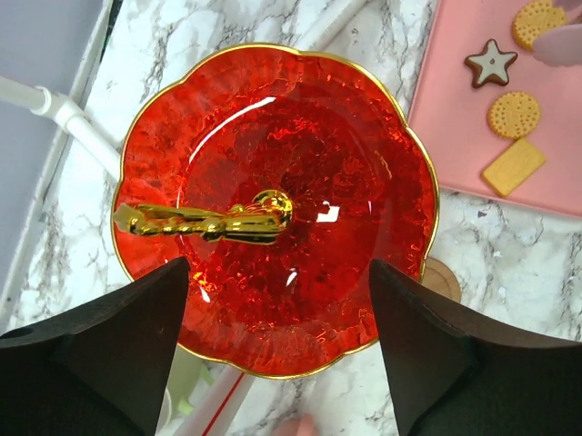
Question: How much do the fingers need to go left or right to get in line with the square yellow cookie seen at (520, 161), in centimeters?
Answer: 24.1 centimeters right

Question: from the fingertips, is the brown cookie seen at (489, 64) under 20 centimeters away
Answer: no

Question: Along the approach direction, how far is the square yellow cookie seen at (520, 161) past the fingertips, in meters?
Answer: about 0.201 meters

